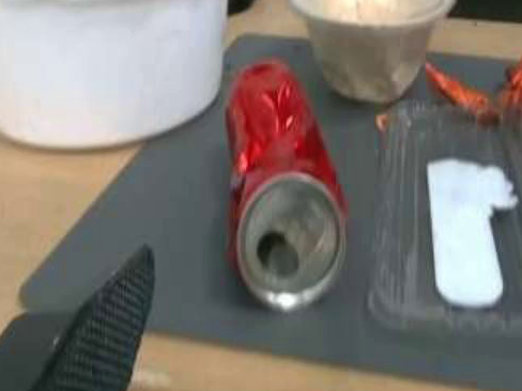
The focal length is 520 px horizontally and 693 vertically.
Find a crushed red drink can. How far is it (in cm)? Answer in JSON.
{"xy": [289, 209], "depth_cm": 24.8}
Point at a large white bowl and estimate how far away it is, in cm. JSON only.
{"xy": [89, 28], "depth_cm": 33.5}
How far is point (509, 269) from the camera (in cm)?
28.2
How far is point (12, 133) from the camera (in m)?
0.380
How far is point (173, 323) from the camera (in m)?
0.254
